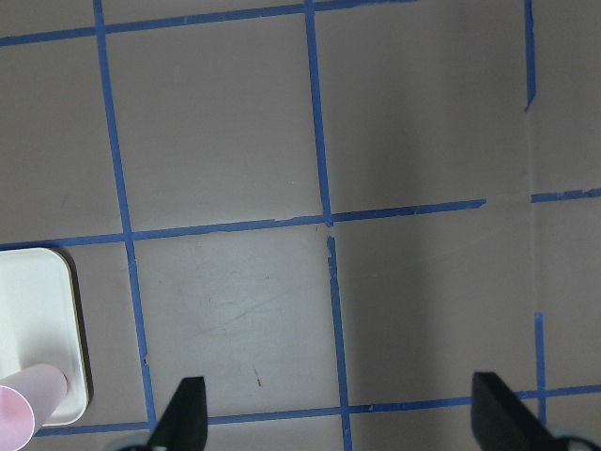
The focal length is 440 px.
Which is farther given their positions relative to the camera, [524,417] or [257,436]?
[257,436]

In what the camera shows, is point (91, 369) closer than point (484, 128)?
No

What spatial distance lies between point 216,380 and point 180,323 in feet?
0.27

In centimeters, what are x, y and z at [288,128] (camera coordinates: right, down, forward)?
(-1.7, -11.5, 50.6)

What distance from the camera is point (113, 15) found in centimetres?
49.7

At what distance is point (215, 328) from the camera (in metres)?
0.53

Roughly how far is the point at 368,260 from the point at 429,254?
2.86 inches

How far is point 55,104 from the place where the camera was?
1.670ft

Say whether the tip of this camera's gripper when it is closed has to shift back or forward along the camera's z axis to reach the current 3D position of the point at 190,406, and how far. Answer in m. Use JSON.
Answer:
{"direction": "back", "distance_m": 0.034}

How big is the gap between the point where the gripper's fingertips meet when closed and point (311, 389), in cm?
40.4

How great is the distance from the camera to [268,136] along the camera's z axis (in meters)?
0.51

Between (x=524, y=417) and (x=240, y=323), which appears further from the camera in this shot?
(x=240, y=323)

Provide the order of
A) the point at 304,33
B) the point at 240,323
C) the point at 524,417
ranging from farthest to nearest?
the point at 240,323
the point at 304,33
the point at 524,417

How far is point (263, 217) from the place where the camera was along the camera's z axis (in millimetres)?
518

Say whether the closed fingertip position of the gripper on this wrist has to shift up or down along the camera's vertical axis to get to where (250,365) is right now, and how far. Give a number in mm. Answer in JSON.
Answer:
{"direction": "down", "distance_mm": 112}

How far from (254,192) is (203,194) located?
6.2 centimetres

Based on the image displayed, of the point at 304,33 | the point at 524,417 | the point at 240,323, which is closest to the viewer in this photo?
the point at 524,417

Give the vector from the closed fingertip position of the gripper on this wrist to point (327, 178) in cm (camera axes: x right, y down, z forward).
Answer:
(1.6, -11.4, 35.1)

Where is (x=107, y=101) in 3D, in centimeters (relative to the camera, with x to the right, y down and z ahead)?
(-22.8, -14.6, 50.8)

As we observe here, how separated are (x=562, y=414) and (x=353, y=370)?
0.26 m

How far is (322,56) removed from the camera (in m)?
0.50

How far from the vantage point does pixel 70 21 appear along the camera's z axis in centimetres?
49.8

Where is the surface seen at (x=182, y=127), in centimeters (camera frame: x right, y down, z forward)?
(-14.1, -11.7, 50.9)

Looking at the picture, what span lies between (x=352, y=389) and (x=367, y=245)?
0.590 ft

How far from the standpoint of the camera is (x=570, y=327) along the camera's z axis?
0.52 m

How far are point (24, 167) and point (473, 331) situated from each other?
573 millimetres

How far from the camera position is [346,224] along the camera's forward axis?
516 mm
